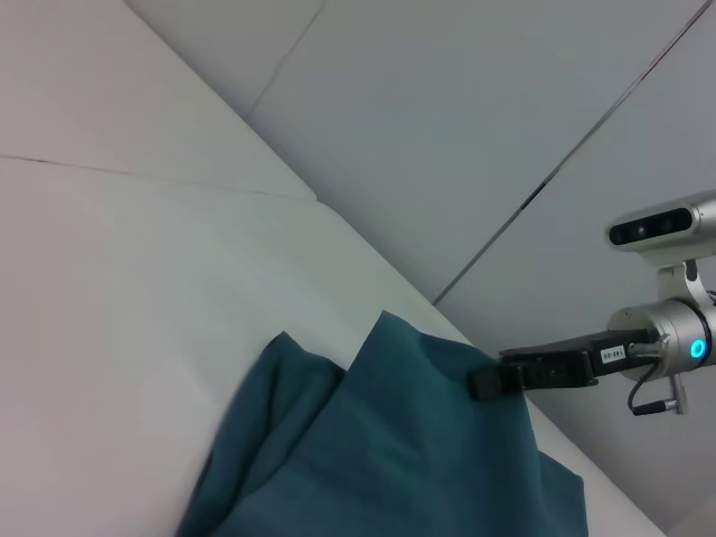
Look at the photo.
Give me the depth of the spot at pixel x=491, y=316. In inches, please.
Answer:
34.3
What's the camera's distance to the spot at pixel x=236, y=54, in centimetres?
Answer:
98.8
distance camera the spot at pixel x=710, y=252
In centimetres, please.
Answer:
46.4
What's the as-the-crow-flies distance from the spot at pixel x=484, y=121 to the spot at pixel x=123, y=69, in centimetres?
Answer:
43.4
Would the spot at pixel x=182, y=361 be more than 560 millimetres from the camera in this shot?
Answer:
No.
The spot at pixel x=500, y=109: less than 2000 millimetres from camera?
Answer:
Yes.
